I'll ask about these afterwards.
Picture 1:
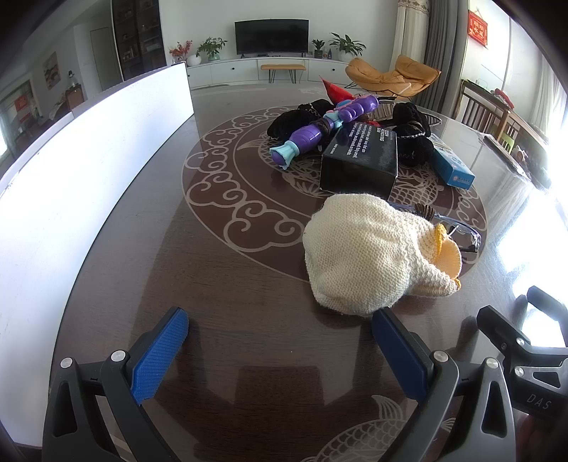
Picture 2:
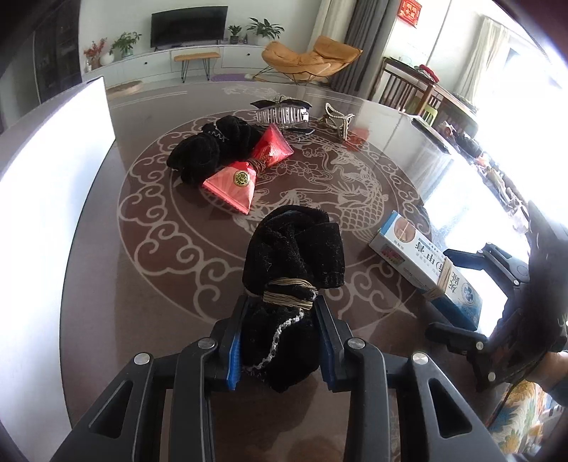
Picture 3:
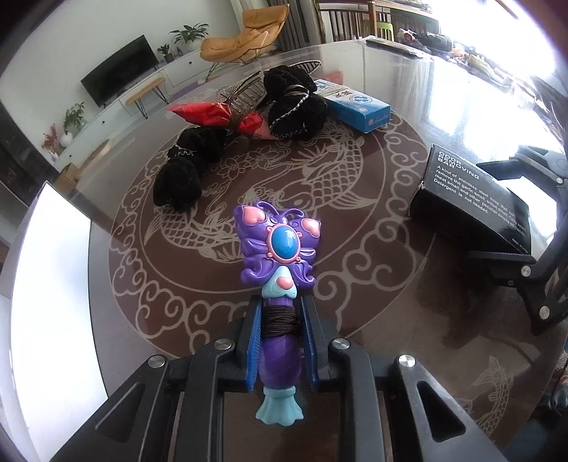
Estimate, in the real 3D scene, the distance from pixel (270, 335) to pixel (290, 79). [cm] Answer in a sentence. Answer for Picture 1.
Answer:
It comes to 266.8 centimetres.
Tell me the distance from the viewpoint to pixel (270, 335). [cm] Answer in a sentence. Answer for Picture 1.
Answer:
I'd estimate 10.5 centimetres.
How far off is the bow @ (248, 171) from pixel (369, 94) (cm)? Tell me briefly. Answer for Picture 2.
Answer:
Straight line: 251.7 centimetres.
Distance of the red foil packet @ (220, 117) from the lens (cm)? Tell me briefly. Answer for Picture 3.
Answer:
Looks like 20.3 centimetres.
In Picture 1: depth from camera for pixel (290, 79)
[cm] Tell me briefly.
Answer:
193.7 centimetres.
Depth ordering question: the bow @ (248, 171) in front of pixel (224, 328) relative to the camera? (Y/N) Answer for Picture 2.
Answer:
N
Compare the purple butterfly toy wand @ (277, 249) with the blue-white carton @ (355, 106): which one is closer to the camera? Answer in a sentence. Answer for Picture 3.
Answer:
The purple butterfly toy wand is nearer the lens.
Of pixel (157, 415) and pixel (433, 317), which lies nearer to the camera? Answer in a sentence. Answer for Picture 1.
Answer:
That's pixel (157, 415).
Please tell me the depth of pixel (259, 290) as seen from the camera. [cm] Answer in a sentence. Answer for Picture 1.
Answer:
It's roughly 12.0 centimetres from the lens.
